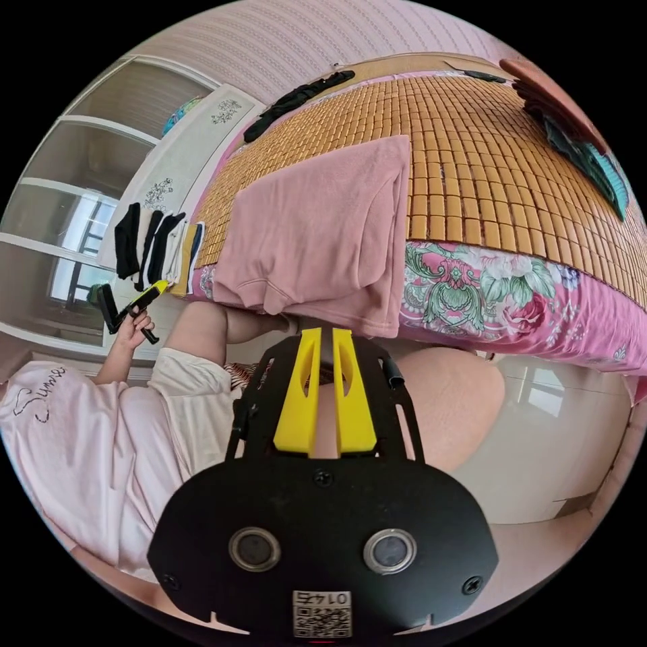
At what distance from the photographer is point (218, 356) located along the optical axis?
0.47m

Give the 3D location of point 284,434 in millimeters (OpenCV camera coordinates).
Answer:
(-15, 38, 61)

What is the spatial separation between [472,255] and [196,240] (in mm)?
908

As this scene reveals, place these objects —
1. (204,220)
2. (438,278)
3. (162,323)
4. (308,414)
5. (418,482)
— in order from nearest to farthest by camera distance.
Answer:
1. (418,482)
2. (308,414)
3. (438,278)
4. (204,220)
5. (162,323)

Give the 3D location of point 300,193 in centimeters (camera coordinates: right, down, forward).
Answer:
(-4.3, -23.9, 27.9)

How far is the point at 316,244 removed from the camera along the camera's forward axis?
0.875ft

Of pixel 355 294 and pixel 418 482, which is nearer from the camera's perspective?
pixel 418 482

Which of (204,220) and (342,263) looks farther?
(204,220)

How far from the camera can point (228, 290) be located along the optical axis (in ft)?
1.50

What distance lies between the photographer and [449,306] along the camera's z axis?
0.21m

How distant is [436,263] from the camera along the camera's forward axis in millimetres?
205

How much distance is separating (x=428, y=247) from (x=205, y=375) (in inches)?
19.25

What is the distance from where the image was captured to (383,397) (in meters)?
0.07

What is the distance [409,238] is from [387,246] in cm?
3.9

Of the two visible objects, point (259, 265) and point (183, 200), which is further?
point (183, 200)

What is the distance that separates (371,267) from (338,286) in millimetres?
53

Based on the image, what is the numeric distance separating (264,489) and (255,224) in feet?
1.45

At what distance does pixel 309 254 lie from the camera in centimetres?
27.5

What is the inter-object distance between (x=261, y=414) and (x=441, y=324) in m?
0.24

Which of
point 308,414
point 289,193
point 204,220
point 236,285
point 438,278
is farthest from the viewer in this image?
point 204,220

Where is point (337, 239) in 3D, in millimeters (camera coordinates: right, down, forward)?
(18, -124, 244)

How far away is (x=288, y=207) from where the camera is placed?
300 mm

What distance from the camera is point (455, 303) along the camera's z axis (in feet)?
0.66
